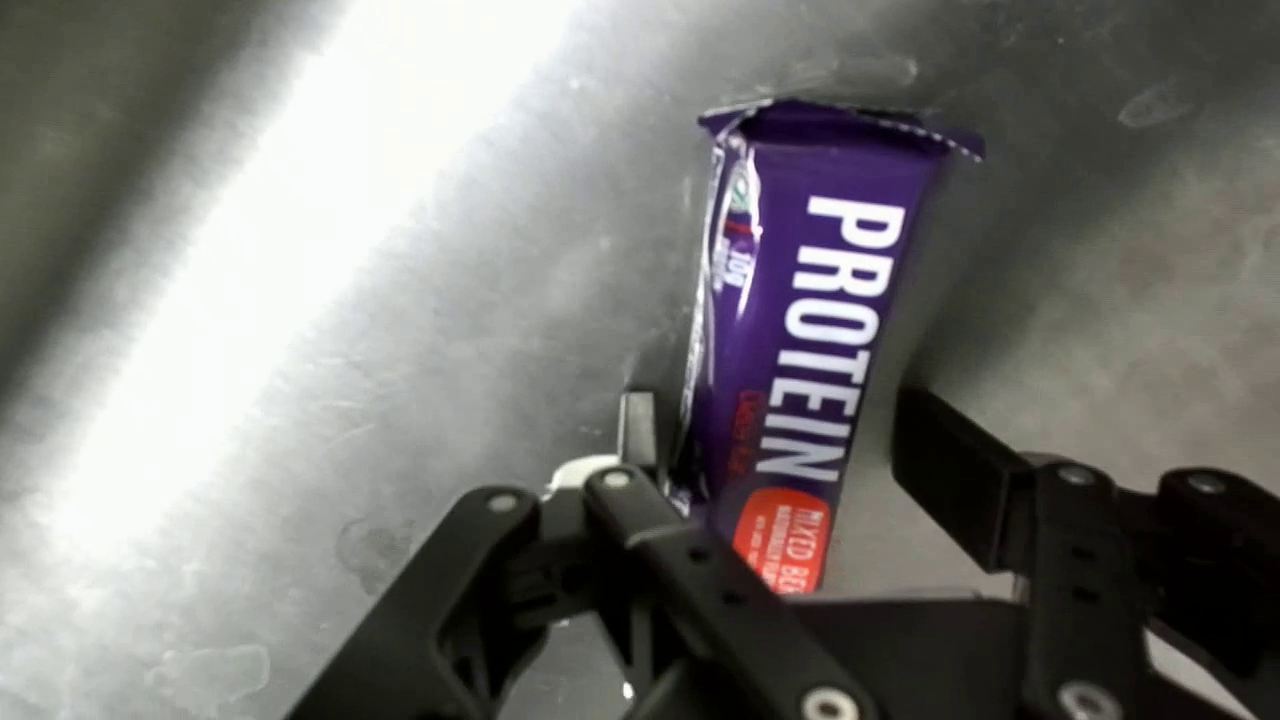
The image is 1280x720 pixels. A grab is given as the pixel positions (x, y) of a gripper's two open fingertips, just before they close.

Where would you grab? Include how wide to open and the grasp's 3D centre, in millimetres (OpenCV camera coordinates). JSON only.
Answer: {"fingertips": [[641, 308], [905, 372]], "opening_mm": 57, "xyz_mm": [27, -2, 153]}

